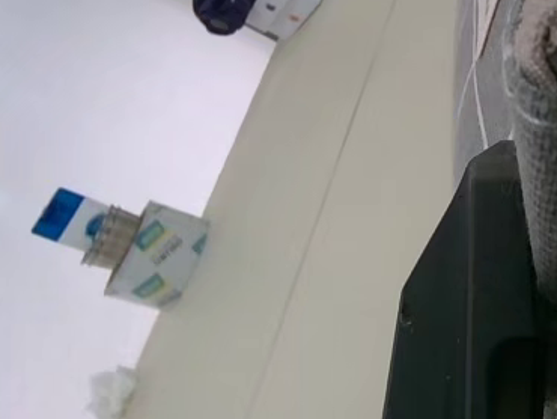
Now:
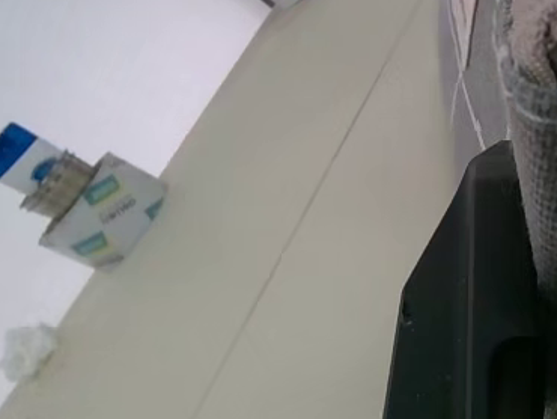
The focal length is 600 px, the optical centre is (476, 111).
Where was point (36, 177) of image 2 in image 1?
[90, 233]
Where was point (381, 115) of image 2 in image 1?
[382, 113]
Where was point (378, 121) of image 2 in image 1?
[380, 119]
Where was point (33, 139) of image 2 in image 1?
[81, 199]
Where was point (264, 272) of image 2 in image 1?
[303, 271]
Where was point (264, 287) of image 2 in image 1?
[305, 284]
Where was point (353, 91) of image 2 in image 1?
[355, 98]
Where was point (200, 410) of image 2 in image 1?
[268, 399]
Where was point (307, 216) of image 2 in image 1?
[333, 215]
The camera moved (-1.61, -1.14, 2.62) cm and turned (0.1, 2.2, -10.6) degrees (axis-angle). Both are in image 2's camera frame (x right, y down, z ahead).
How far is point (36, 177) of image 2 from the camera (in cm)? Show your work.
Match in image 1: (90, 233)
Lens distortion: too large to triangulate
Depth by eye ~ 49.2 cm
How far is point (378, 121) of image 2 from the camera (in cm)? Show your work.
Match in image 1: (380, 119)
Lens distortion: small
Corrected for the turn = (380, 119) rotated by (-0.1, -2.2, 10.6) degrees = (356, 100)
Parallax in x = 356 - 378 = -22 px
Pixels from centre = 356 - 476 = -120 px
Depth = (focal length * move right - pixels from centre * move ahead) / parallax = (600 * (-1.61) - (-120) * 2.62) / (-22) = (-966 - (-314.4)) / (-22) = -651.6 / (-22) = 29.6 cm
